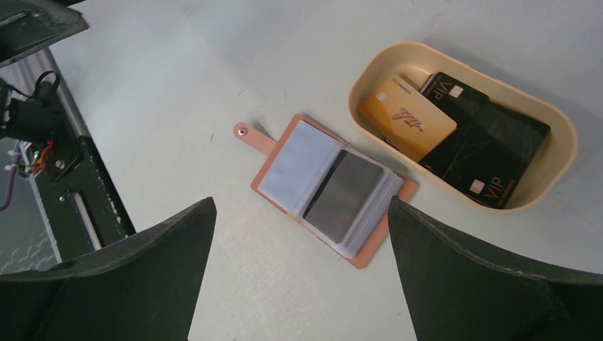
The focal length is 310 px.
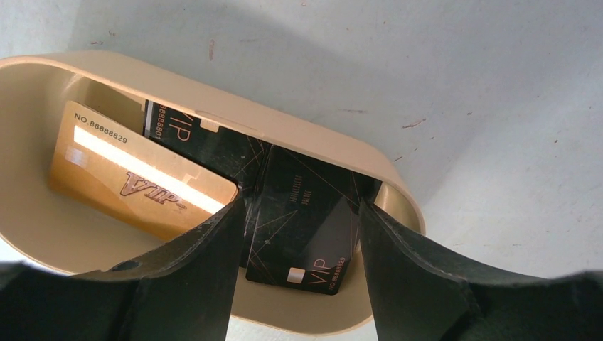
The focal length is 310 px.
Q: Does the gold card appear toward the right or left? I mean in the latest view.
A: Left.
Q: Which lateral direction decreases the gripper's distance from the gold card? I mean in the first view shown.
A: Right.
